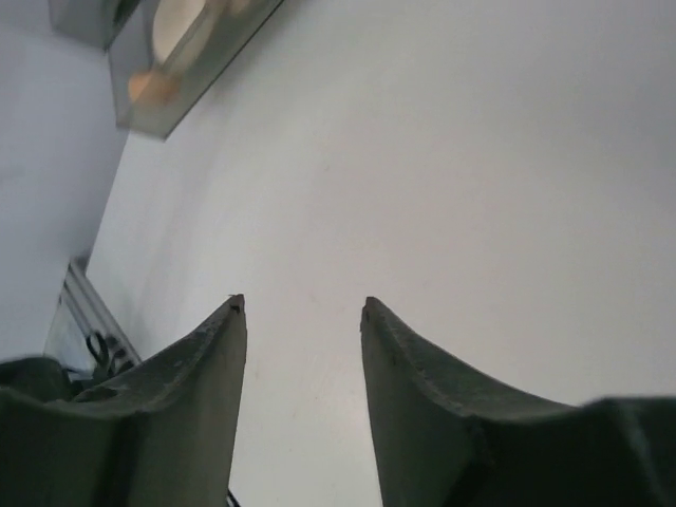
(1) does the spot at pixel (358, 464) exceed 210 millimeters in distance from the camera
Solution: yes
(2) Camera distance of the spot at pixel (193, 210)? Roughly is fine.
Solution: approx. 499 millimeters
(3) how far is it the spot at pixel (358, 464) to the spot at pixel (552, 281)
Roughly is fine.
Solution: approx. 180 millimeters
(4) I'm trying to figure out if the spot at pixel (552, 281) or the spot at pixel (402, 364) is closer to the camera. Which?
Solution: the spot at pixel (402, 364)
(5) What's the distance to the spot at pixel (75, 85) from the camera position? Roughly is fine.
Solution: approx. 624 millimeters
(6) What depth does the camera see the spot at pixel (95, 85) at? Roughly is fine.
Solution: approx. 641 millimeters
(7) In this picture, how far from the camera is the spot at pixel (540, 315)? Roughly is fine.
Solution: approx. 258 millimeters
